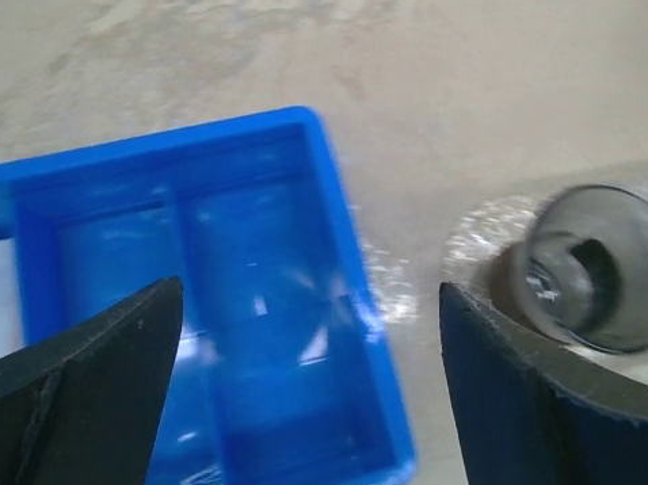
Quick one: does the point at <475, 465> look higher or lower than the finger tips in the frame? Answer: lower
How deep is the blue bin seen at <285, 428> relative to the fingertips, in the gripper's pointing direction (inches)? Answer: 1.2 inches
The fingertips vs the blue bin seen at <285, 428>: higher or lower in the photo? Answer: higher
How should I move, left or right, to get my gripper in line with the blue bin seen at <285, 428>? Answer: left
